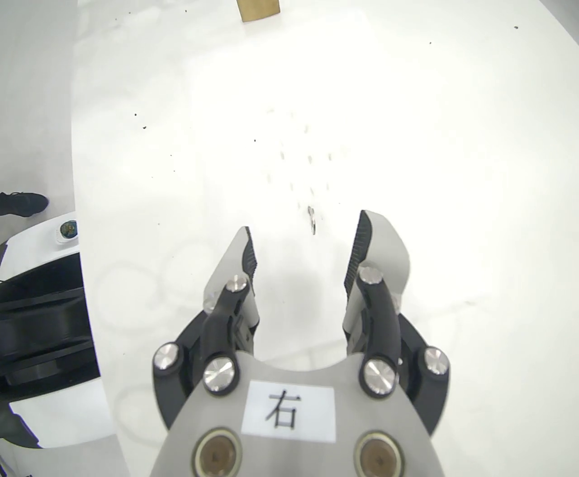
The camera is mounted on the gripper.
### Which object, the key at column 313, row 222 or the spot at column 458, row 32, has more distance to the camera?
The spot at column 458, row 32 is farther.

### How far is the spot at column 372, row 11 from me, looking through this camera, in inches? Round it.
It's 9 in away.

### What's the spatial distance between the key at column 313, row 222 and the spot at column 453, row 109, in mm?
It's about 161 mm.

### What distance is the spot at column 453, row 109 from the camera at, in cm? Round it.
19 cm from the camera.

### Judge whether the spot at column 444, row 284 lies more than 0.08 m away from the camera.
yep

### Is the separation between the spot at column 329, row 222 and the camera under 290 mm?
yep

